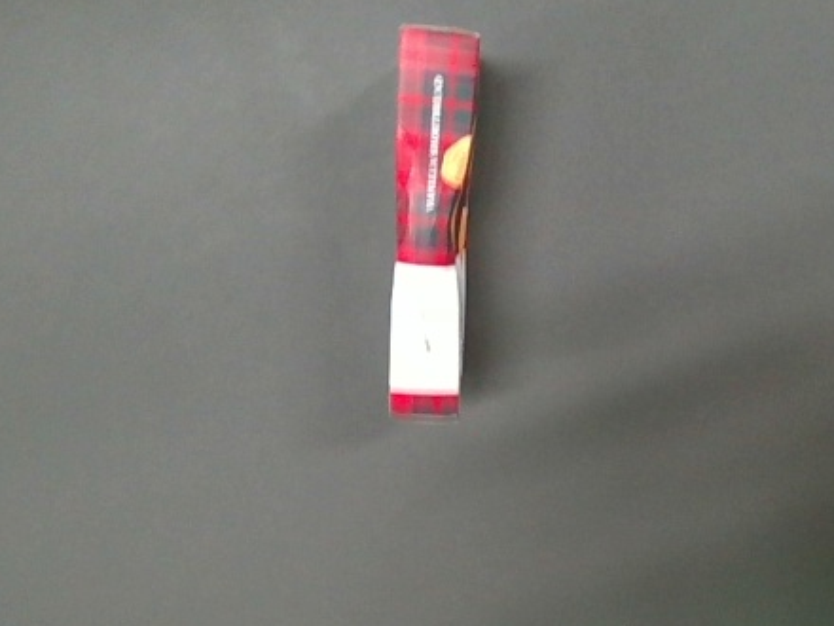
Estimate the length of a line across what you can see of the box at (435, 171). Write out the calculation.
True size ≈ 21.2 cm
Opposite edges: (427, 417), (440, 28)
Size in the image = sqrt((440 - 427)^2 + (417 - 28)^2) = 389 px
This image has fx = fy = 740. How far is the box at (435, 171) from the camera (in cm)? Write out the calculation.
Depth = focal length * true size / size in the image = 740 * 21.2 / 389 = 40.3 cm
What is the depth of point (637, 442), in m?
0.564
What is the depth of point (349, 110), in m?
0.468
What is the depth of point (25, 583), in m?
0.560
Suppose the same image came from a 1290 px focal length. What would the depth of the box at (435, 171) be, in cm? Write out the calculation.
Depth = focal length * true size / size in the image = 1290 * 21.2 / 389 = 70.3 cm
